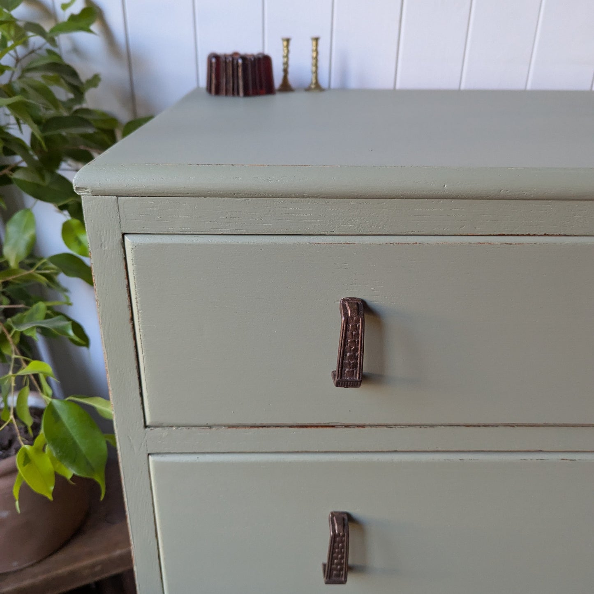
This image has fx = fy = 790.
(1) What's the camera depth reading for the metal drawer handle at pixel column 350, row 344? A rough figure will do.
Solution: Approximately 82cm.
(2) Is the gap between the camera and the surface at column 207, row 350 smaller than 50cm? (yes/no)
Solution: No.
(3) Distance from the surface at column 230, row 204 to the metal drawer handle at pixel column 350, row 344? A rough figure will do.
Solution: Approximately 19cm.
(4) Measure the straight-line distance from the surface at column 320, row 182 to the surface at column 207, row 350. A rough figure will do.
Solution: Approximately 22cm.
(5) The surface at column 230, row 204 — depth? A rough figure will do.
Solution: Approximately 79cm.
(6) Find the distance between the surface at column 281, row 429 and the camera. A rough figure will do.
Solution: Approximately 88cm.
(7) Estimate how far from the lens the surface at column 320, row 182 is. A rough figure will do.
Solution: Approximately 78cm.
